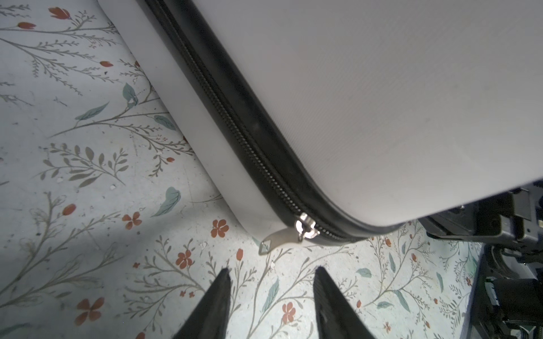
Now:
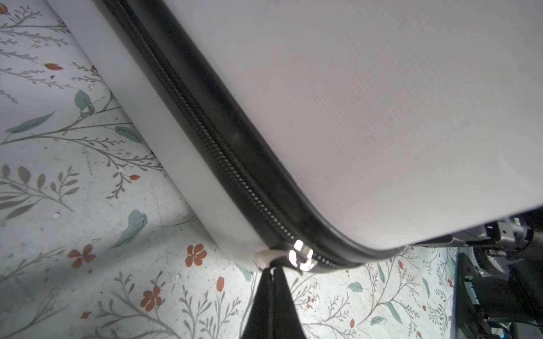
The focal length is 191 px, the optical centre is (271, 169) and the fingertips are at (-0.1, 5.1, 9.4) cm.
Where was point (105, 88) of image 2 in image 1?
[146, 81]
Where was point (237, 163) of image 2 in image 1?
[256, 147]
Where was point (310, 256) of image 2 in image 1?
[313, 226]
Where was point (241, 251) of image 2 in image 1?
[258, 225]
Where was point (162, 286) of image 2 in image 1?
[192, 250]
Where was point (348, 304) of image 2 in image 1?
[355, 287]
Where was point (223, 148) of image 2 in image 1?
[245, 135]
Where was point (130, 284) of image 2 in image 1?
[168, 246]
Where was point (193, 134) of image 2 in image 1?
[221, 123]
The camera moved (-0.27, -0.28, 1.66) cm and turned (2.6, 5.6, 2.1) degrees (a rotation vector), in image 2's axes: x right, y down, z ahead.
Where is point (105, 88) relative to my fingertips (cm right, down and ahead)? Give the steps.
In image 1: (146, 81)
Lens distortion: small
Corrected for the turn = (146, 81) rotated by (-2.6, -5.6, -2.1) degrees = (117, 90)
Shift in x = 117 - 105 = 12 px
Pixels from centre = 117 - 271 = -154 px
Depth = (focal length · move right - pixels from centre · move ahead) / shift = (191 · (-0.27) - (-154) · 1.66) / 12 = (-51.57 - (-255.64)) / 12 = 204.07 / 12 = 17.0 cm
Right of the camera ≈ -14.9 cm
Down from the camera ≈ -6.8 cm
From the fingertips = (right, down, depth) - fingertips = (-14.9, -6.8, 17.0) - (-0.1, 5.1, 9.4) = (-14.8, -11.9, 7.6) cm
Between the fingers? no
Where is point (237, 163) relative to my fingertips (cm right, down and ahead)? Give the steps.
In image 1: (256, 147)
Lens distortion: small
Corrected for the turn = (256, 147) rotated by (-2.6, -5.6, -2.1) degrees = (236, 156)
Shift in y = 156 - 163 = -7 px, too small to triangulate
Estimated depth ≈ 7.4 cm
Right of the camera = (x - centre x) · depth / focal length = (237 - 271) · 7.4 / 191 = -1.3 cm
Down from the camera = (y - centre y) · depth / focal length = (163 - 169) · 7.4 / 191 = -0.2 cm
From the fingertips = (right, down, depth) - fingertips = (-1.3, -0.2, 7.4) - (-0.1, 5.1, 9.4) = (-1.2, -5.3, -2.0) cm
Between the fingers? no
